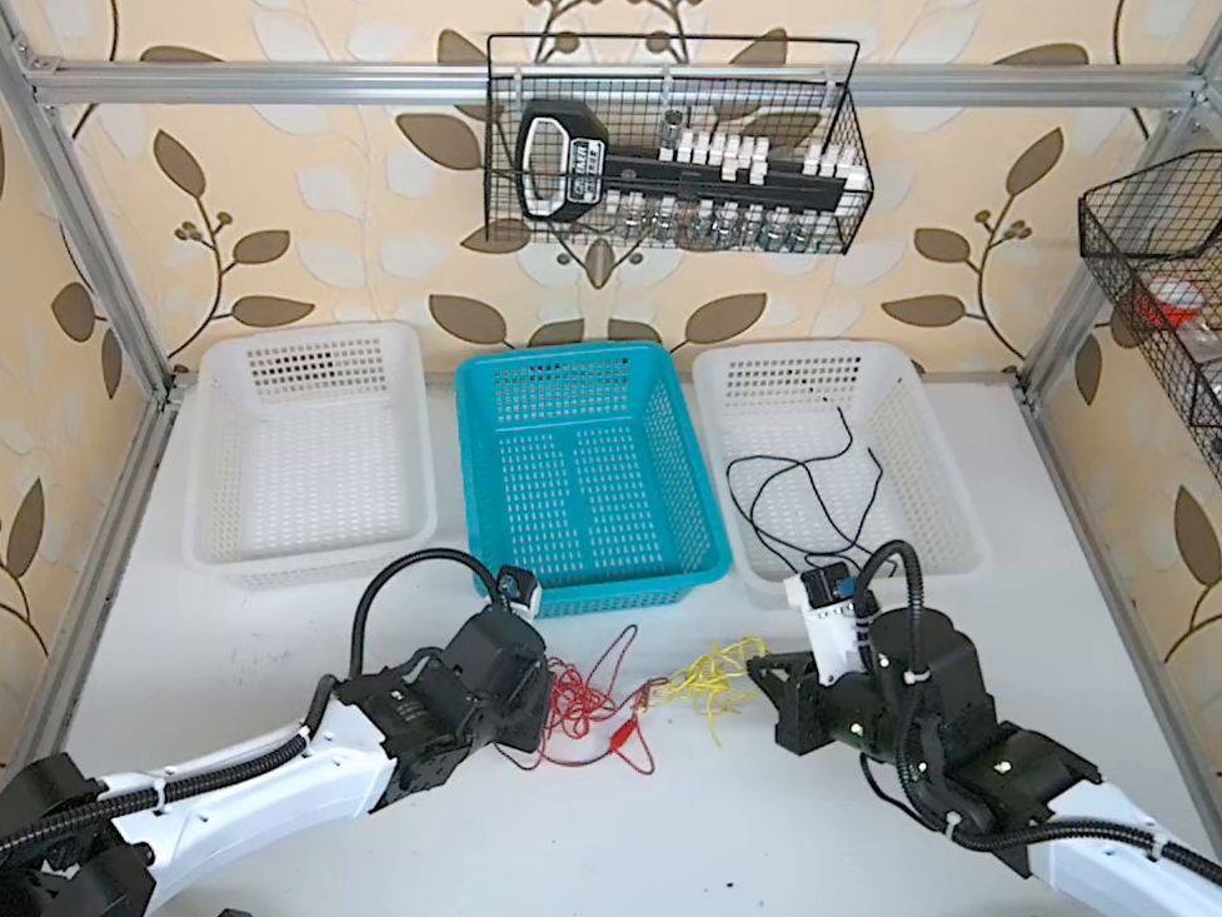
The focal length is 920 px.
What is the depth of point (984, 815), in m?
0.589
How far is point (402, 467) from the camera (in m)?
1.128
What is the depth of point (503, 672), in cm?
66.6
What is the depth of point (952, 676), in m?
0.611
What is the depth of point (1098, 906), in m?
0.536
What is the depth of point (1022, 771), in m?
0.595
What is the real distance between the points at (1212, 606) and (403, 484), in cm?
88.3
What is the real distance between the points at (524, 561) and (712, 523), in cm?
22.1
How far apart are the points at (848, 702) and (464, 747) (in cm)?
30.0
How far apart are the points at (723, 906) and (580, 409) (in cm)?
58.9
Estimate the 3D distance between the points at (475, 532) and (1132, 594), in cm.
76.8
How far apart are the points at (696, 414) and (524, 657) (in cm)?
47.6
